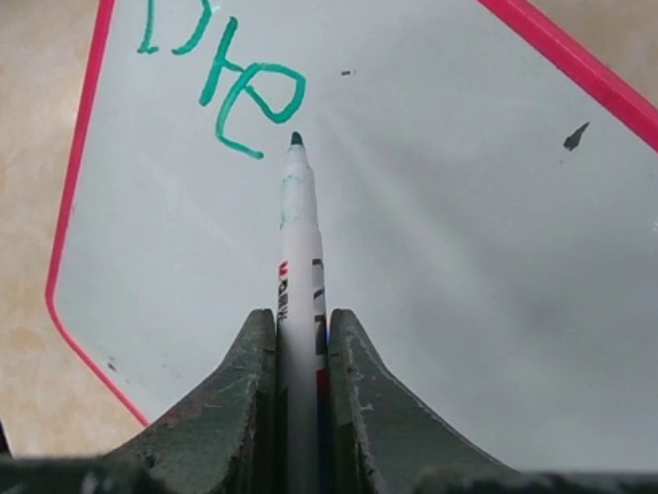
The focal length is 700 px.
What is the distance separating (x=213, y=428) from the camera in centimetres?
8.2

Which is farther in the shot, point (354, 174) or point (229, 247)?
point (229, 247)

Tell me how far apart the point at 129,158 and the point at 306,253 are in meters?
0.139

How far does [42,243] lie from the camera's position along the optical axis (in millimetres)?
410

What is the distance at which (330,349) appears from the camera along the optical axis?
114 millimetres

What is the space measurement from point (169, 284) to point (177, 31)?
0.364ft

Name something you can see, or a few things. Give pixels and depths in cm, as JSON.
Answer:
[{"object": "white marker", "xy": [298, 240], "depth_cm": 15.0}]

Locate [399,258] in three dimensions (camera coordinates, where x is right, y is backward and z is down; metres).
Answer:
(0.021, -0.209, 0.003)

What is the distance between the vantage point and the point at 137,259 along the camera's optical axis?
0.292 m

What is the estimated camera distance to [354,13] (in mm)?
174

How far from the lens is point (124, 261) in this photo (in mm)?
300

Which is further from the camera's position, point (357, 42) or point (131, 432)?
point (131, 432)

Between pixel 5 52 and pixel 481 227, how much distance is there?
13.97 inches

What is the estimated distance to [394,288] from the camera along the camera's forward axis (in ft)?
0.709

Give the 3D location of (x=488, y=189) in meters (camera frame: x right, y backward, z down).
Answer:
(0.041, -0.178, -0.015)

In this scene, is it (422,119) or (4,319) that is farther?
(4,319)

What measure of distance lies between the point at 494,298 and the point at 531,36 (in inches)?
3.01

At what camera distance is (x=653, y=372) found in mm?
179
